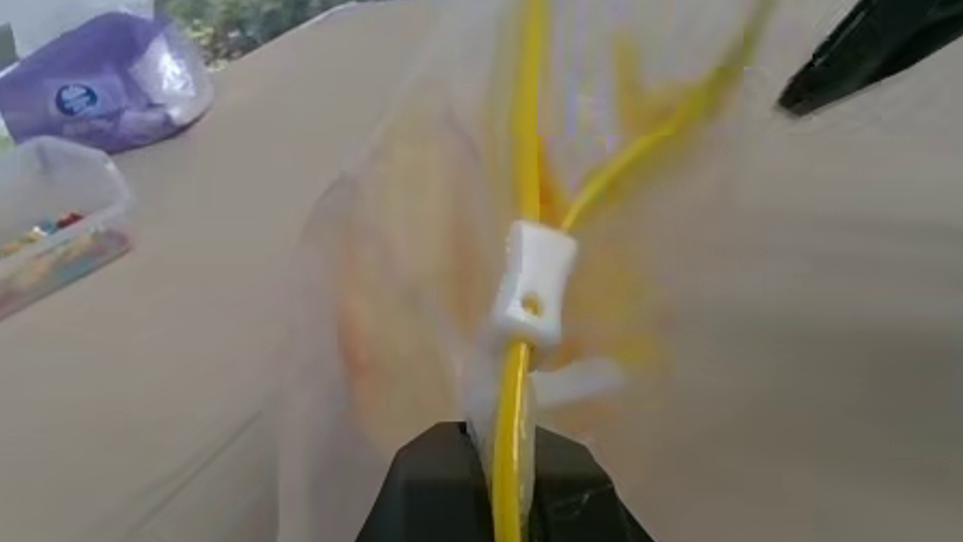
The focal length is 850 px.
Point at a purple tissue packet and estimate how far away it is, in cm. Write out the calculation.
Position in the image: (121, 84)
Edge pixels: (14, 136), (194, 46)
Apparent span = sqrt((194 - 14)**2 + (136 - 46)**2) = 201 px
Real span ~ 11.8 cm
Depth = focal length * real span / apparent span = 850 * 11.8 / 201 = 49.9 cm
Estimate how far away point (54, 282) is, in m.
0.36
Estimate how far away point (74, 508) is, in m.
0.23
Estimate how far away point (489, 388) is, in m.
0.08
